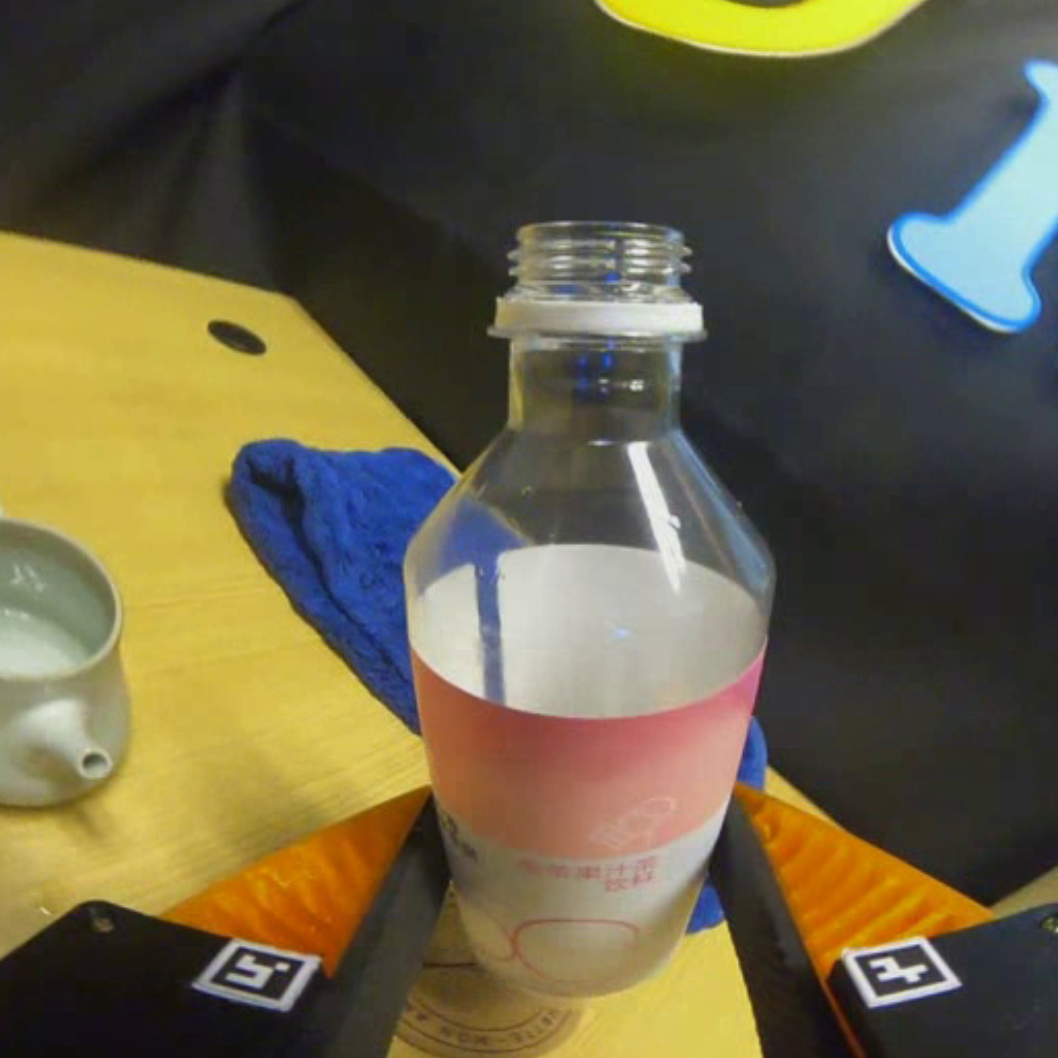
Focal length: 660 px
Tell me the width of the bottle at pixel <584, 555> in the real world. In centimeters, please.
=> approx. 5 cm
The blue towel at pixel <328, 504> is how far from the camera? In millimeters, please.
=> approx. 331 mm
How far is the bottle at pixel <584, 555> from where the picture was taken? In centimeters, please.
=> approx. 9 cm
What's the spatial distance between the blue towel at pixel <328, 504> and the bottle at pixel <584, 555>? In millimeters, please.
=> approx. 277 mm
